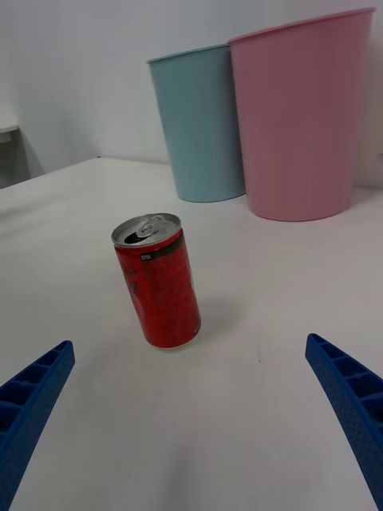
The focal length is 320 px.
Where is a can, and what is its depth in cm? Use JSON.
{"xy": [158, 291], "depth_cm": 23.1}
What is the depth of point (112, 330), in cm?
29.6
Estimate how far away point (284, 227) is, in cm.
41.3
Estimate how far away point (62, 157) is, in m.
1.281
